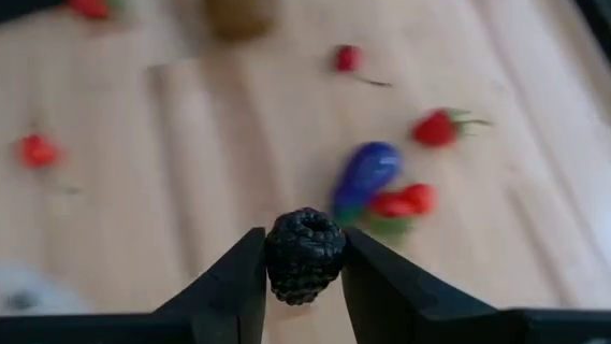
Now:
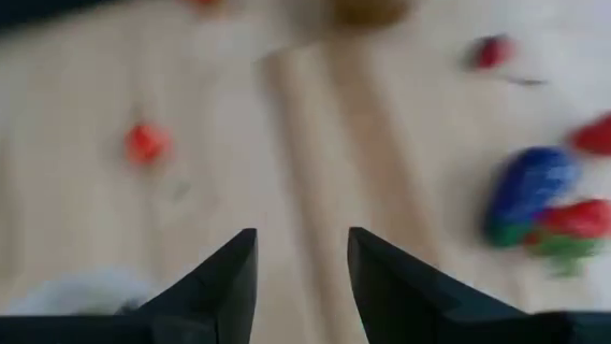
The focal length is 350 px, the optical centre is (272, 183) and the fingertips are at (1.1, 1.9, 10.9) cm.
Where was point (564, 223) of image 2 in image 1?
[386, 205]
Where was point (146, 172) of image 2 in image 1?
[39, 176]
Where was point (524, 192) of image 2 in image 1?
[362, 180]
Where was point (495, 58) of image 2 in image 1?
[351, 63]
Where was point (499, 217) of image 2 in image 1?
[340, 202]
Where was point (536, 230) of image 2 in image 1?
[368, 212]
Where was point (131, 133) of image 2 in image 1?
[25, 142]
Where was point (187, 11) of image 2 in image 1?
[81, 28]
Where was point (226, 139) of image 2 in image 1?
[112, 145]
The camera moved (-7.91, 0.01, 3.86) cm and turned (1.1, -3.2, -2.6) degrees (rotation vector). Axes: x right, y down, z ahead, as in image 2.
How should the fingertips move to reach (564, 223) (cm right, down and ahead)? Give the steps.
Match in image 1: (386, 205)
Lens distortion: small
With the camera's turn undone = (386, 205) rotated by (-1.1, 3.2, 2.6) degrees = (407, 218)
Disparity in x = 407 - 564 = -157 px
Pixels from centre = 407 - 272 = 135 px
Depth = (focal length × move right - pixels from centre × move ahead) / disparity = (350 × (-7.91) - 135 × 3.86) / (-157) = (-2768.5 - 521.1) / (-157) = -3289.6 / (-157) = 21.0 cm
Right of the camera ≈ 17.7 cm
Down from the camera ≈ 2.5 cm
From the fingertips = (right, down, depth) - fingertips = (17.7, 2.5, 21.0) - (1.1, 1.9, 10.9) = (16.6, 0.6, 10.1) cm
Between the fingers? no
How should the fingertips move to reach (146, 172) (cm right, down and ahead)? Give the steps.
Match in image 1: (39, 176)
Lens distortion: small
With the camera's turn undone = (39, 176) rotated by (-1.1, 3.2, 2.6) degrees = (67, 173)
Disparity in x = 67 - 146 = -79 px
Pixels from centre = 67 - 272 = -205 px
Depth = (focal length × move right - pixels from centre × move ahead) / disparity = (350 × (-7.91) - (-205) × 3.86) / (-79) = (-2768.5 - (-791.3)) / (-79) = -1977.2 / (-79) = 25.0 cm
Right of the camera = (x - centre x) × depth / focal length = (146 - 272) × 25.0 / 350 = -9.0 cm
Down from the camera = (y - centre y) × depth / focal length = (172 - 183) × 25.0 / 350 = -0.8 cm
From the fingertips = (right, down, depth) - fingertips = (-9.0, -0.8, 25.0) - (1.1, 1.9, 10.9) = (-10.1, -2.7, 14.1) cm
Between the fingers? no
